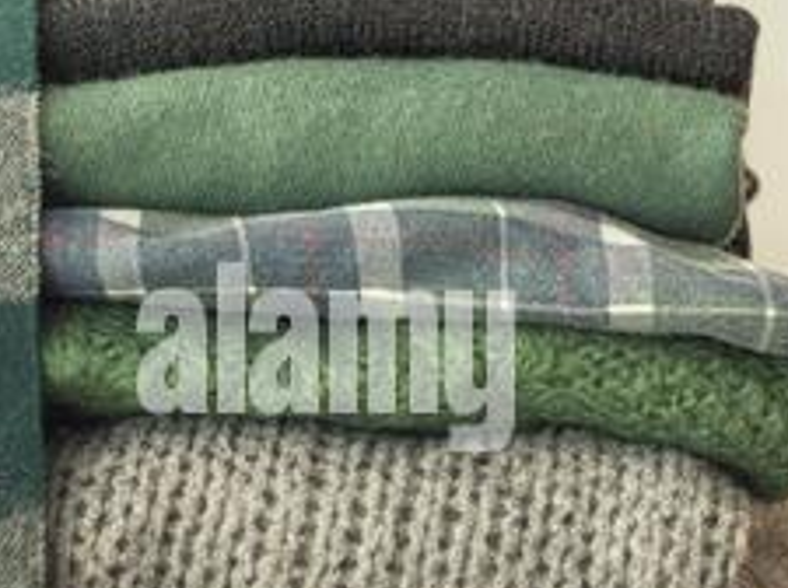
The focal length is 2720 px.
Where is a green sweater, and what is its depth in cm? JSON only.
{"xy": [401, 141], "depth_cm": 91.4}
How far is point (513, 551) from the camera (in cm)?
89.2
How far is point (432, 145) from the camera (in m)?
0.916
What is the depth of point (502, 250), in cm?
89.4
